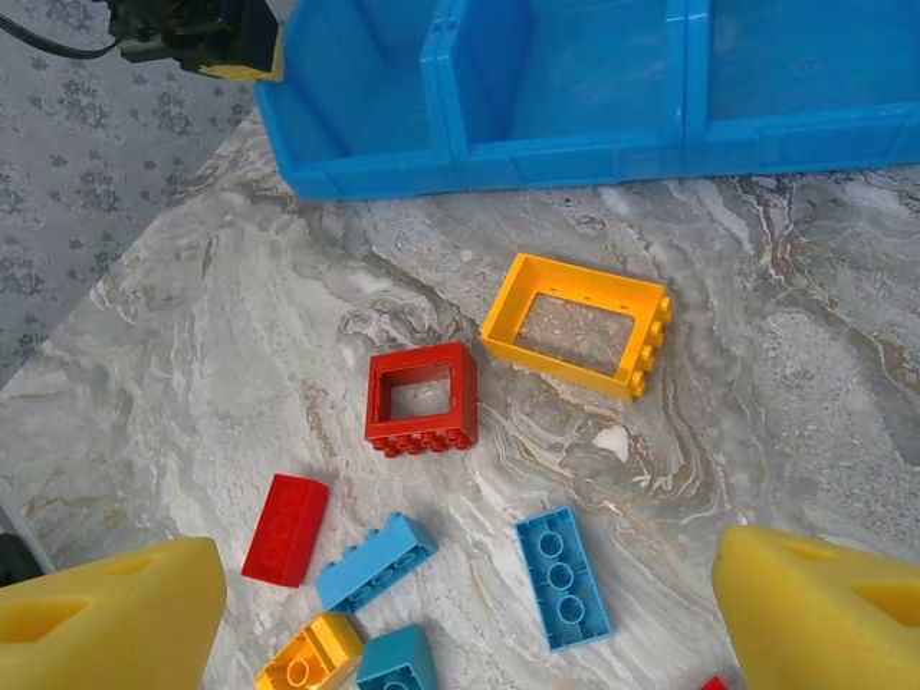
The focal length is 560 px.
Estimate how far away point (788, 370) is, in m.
0.311
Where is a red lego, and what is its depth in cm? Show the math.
Position in the image: (449, 360)
Edge pixels: (368, 399), (476, 399)
Size in pixels = 476 − 368 = 108 px
Real size ≈ 6.9 cm
Depth = focal length × real size / size in pixels = 560 × 6.9 / 108 = 35.8 cm
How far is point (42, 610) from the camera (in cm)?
7.1
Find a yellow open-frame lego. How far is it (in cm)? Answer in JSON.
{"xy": [535, 276], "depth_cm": 37.8}
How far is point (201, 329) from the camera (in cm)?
48.3
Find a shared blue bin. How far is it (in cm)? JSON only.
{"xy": [404, 97], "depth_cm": 51.9}
